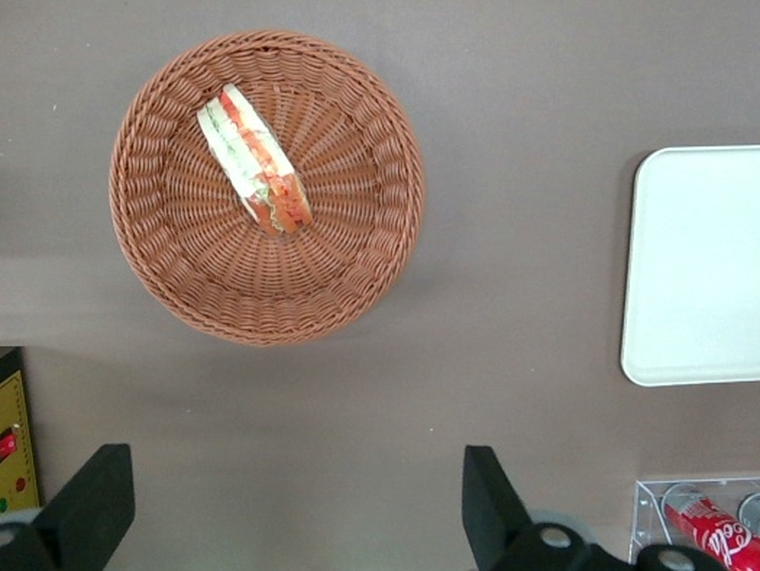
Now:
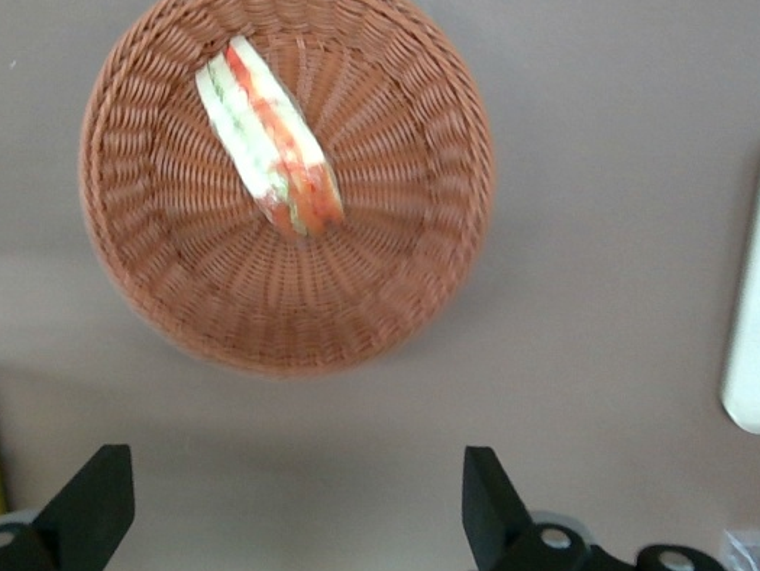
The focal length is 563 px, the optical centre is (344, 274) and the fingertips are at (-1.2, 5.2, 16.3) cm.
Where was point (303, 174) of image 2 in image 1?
[278, 181]
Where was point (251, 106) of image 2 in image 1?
[239, 134]
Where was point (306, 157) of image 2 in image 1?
[280, 169]
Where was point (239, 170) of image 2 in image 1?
[232, 180]
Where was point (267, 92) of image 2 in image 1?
[251, 124]
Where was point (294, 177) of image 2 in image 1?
[272, 183]
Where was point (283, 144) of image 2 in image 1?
[263, 160]
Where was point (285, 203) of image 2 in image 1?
[266, 202]
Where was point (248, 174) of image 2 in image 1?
[238, 182]
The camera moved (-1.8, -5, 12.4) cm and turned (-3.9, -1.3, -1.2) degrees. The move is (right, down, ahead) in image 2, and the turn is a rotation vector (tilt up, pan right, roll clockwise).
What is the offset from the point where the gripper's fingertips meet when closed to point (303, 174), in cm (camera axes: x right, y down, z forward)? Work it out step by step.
In image 1: (278, 181)
Lens distortion: small
Corrected for the turn = (278, 181) rotated by (3.9, 1.3, 1.2) degrees = (292, 140)
Shift in y = 140 − 174 = -34 px
Pixels from centre = 140 − 274 = -134 px
Depth = (focal length × move down − pixels from centre × move ahead) ÷ shift = (563 × (-5) − (-134) × 12.4) ÷ (-34) = (-2815 − (-1661.6)) ÷ (-34) = -1153.4 ÷ (-34) = 33.9 cm
Right of the camera = (x − centre x) × depth ÷ focal length = (303 − 344) × 33.9 ÷ 563 = -2.5 cm
Down from the camera = (y − centre y) × depth ÷ focal length = (174 − 274) × 33.9 ÷ 563 = -6.0 cm
Offset = (right, down, depth) − fingertips = (-2.5, -6.0, 33.9) − (-1.2, 5.2, 16.3) = (-1.3, -11.2, 17.6) cm
Is that point where the fingertips would close? no
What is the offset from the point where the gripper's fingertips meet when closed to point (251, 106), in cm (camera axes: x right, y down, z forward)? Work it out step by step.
In image 1: (239, 134)
Lens distortion: small
Corrected for the turn = (239, 134) rotated by (3.9, 1.3, 1.2) degrees = (254, 91)
Shift in y = 91 − 106 = -15 px
Pixels from centre = 91 − 274 = -183 px
Depth = (focal length × move down − pixels from centre × move ahead) ÷ shift = (563 × (-5) − (-183) × 12.4) ÷ (-15) = (-2815 − (-2269.2)) ÷ (-15) = -545.8 ÷ (-15) = 36.4 cm
Right of the camera = (x − centre x) × depth ÷ focal length = (251 − 344) × 36.4 ÷ 563 = -6.0 cm
Down from the camera = (y − centre y) × depth ÷ focal length = (106 − 274) × 36.4 ÷ 563 = -10.9 cm
Offset = (right, down, depth) − fingertips = (-6.0, -10.9, 36.4) − (-1.2, 5.2, 16.3) = (-4.8, -16.1, 20.1) cm
Is that point where the fingertips would close? no
